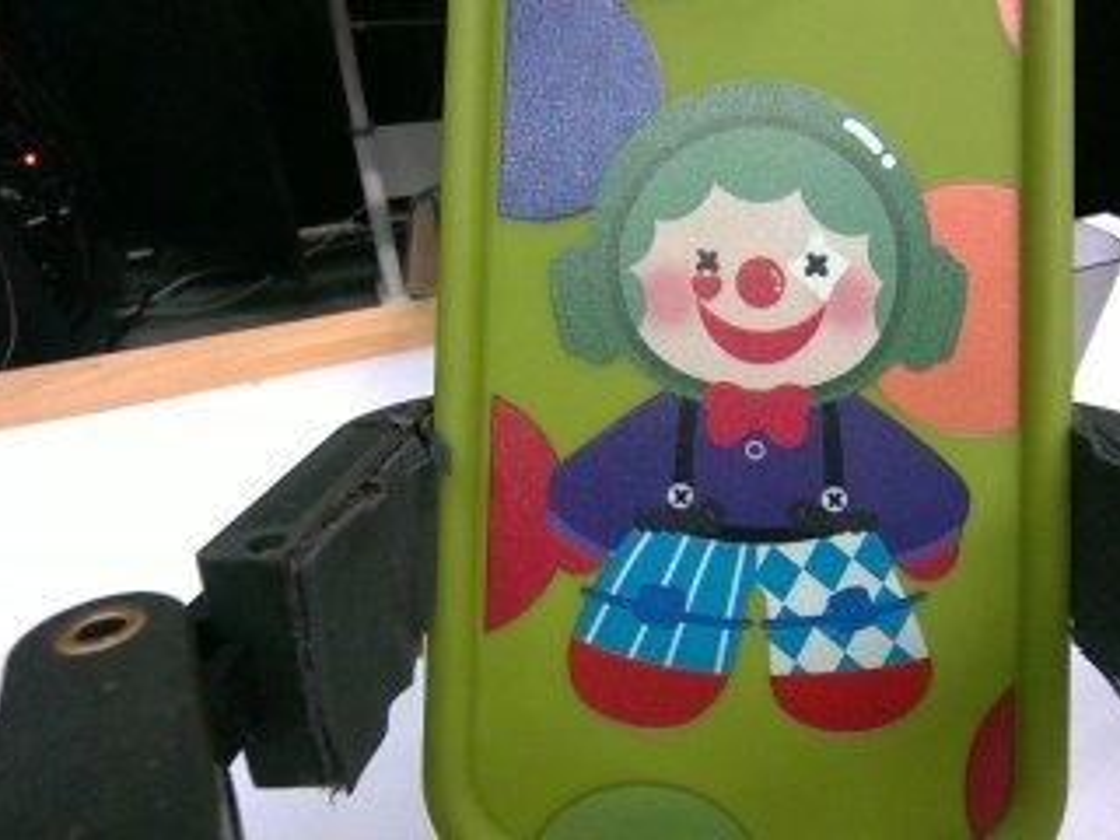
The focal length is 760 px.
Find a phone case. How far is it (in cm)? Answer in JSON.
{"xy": [750, 635], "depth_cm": 8.5}
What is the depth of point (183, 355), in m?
0.418
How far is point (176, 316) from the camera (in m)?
1.647
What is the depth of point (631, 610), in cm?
8.6
